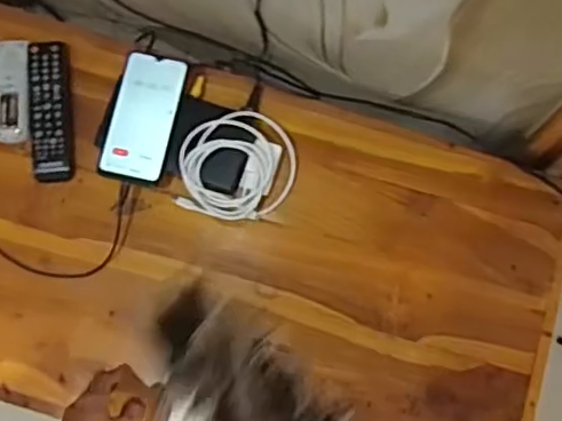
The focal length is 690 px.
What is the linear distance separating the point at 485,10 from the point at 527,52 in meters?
0.069

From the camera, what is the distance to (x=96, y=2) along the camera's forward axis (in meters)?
0.952

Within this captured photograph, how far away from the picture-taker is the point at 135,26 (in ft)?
3.254

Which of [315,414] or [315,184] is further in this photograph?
[315,184]

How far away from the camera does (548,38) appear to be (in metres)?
0.666

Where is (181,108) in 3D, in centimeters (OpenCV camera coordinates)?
(-11.5, -11.9, 80.6)

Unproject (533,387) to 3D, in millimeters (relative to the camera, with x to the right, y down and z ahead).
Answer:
(288, 201, 785)

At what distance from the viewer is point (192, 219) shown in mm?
816

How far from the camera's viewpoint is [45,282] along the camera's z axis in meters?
0.809

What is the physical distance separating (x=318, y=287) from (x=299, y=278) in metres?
0.025

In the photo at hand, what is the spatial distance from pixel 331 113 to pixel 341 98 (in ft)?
0.099

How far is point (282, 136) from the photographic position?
0.812m

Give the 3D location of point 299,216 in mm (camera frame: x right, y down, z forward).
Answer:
(22, 7, 822)

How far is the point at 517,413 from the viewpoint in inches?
30.19

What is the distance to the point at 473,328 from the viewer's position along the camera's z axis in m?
0.790

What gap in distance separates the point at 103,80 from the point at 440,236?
0.440 meters

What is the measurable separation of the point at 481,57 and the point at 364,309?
1.010ft

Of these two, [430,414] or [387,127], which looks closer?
[430,414]

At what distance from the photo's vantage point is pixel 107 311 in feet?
2.599

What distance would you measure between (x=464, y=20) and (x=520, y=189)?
23.9 centimetres
